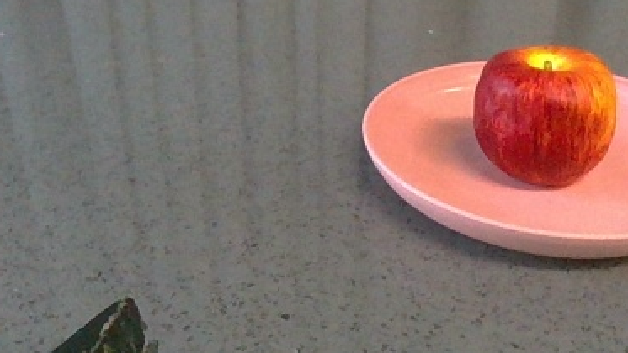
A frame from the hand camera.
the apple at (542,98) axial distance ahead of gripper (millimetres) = 209
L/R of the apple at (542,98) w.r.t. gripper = right
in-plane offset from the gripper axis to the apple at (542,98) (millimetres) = right: 80, down: 60
